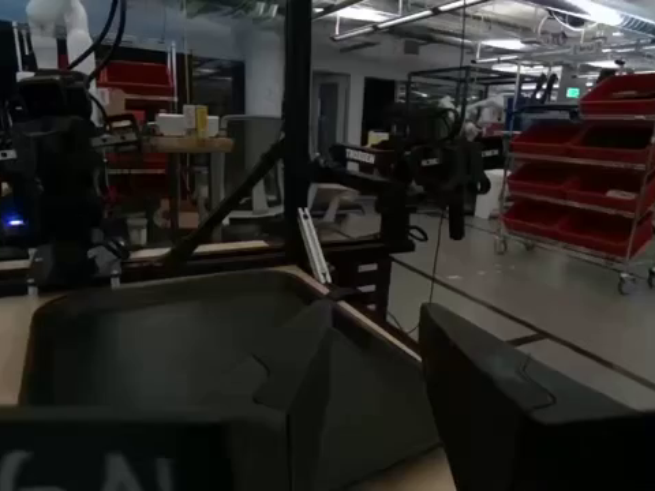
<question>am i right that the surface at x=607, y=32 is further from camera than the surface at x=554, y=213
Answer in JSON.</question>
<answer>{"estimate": true}</answer>
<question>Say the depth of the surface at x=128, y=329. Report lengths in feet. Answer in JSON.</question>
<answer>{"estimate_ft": 1.8}</answer>
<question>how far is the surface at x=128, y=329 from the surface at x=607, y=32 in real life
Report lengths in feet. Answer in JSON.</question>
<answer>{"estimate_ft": 16.7}</answer>
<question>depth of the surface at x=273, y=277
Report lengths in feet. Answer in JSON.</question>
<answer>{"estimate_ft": 2.4}</answer>
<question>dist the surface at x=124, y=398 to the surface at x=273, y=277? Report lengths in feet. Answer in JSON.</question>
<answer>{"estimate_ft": 1.1}</answer>
